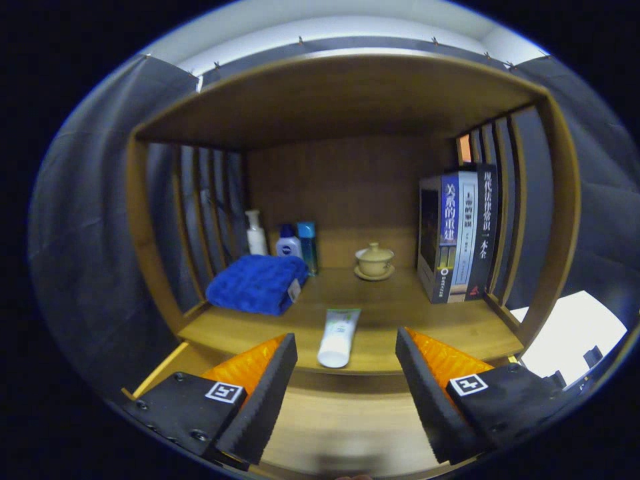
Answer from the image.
**Question:** Can you see whether the white pump bottle at pixel (255, 233) or the folded blue towel at pixel (257, 283) is farther from the camera?
**Answer:** white pump bottle

**Question:** Can you see whether pixel (371, 237) or pixel (333, 287) is farther from the camera?
**Answer:** pixel (371, 237)

**Question:** Can you see whether pixel (325, 125) or the small blue-capped bottle at pixel (289, 243) is farther from the camera?
**Answer:** small blue-capped bottle at pixel (289, 243)

**Question:** Can you see whether pixel (309, 333) or the saucer at pixel (365, 277) is farther from the camera?
**Answer:** saucer at pixel (365, 277)

**Question:** Can you see whether pixel (480, 157) or pixel (297, 241) is farther from the camera?
**Answer:** pixel (297, 241)

**Question:** Determine whether pixel (285, 261) is positioned at a distance of less than 20 cm from the camera. Yes or no?
**Answer:** no

